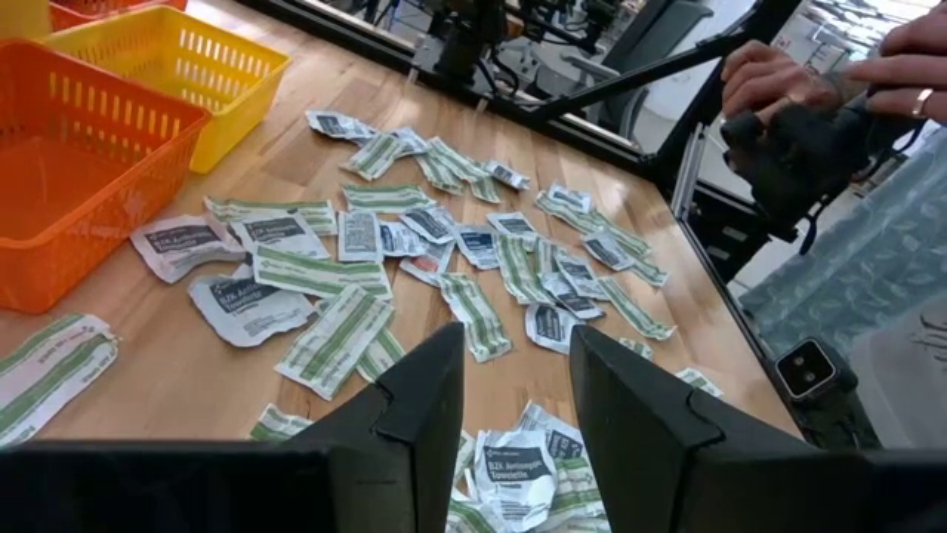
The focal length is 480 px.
Question: Horizontally in the image, which side of the gripper is the green-striped adhesive bandage packet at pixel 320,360 on?
Answer: left

Question: Find the orange basket at pixel 96,133 in the image. Is the green-striped adhesive bandage packet to the right or left of it?
Answer: right

Question: Taking the orange basket at pixel 96,133 as the starting point, is the green-striped adhesive bandage packet up or down in the frame?
Answer: down

Question: Can you tell me whether moving the gripper 4 inches forward would bring its fingertips beyond the green-striped adhesive bandage packet? Yes or no?
Answer: no

Question: Quick check: if the gripper pushes 4 inches straight ahead, do the fingertips go beyond the orange basket at pixel 96,133? Yes or no?
Answer: no

